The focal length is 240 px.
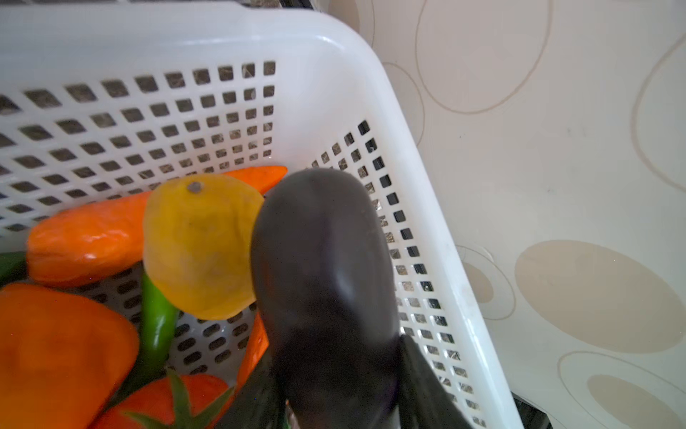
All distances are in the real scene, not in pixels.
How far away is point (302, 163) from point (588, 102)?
7.81 inches

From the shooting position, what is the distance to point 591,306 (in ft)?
0.688

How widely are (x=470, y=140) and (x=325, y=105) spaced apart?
6.17 inches

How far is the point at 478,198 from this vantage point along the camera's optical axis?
9.77 inches

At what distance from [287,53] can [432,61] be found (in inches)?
6.48

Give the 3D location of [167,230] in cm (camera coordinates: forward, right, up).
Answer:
(10.2, -7.5, -0.7)

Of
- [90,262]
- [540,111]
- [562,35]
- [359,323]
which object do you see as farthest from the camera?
[540,111]

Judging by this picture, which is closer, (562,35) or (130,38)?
(130,38)

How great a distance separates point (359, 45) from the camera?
0.121 meters

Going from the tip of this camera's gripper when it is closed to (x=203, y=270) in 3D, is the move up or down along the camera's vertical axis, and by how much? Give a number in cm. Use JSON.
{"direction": "up", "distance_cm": 2.6}

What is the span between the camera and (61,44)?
7.6cm

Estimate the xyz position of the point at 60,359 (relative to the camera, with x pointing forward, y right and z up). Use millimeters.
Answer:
(95, -113, -55)

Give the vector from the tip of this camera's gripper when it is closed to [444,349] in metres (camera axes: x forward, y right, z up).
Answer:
(0.049, 0.062, -0.026)

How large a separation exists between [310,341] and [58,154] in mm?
132

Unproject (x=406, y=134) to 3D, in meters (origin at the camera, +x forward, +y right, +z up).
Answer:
(0.127, 0.034, 0.039)

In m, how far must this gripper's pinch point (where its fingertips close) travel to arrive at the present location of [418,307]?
0.076

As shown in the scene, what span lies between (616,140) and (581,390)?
0.255 m

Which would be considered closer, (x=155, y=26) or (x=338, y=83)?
(x=155, y=26)

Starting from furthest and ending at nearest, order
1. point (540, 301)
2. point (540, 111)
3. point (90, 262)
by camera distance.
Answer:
point (540, 301) → point (540, 111) → point (90, 262)

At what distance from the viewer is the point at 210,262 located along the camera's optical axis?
108 millimetres

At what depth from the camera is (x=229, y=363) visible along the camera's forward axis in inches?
6.58

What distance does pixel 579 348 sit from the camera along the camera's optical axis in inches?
9.25

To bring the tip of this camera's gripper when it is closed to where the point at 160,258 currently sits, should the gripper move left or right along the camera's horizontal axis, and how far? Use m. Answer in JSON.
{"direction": "left", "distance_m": 0.078}

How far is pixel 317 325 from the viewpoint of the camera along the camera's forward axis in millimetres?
70

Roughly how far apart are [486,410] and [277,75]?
0.673 feet

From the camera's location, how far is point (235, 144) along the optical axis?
152 millimetres

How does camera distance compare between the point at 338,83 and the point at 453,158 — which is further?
the point at 453,158
